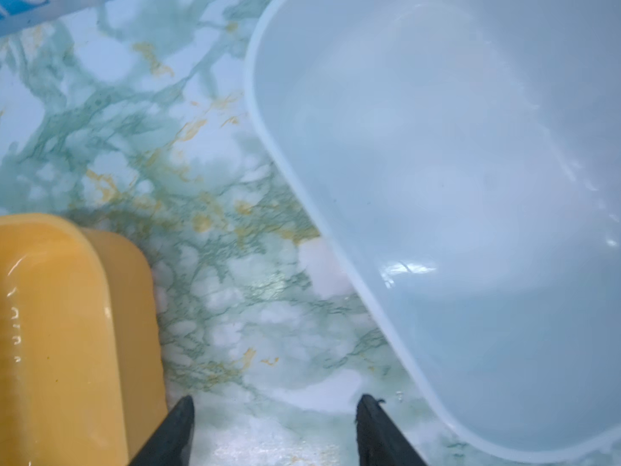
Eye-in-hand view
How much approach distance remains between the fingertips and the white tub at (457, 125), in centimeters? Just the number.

13.9

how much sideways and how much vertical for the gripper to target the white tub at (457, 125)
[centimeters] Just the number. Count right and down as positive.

(12.3, -7.1)

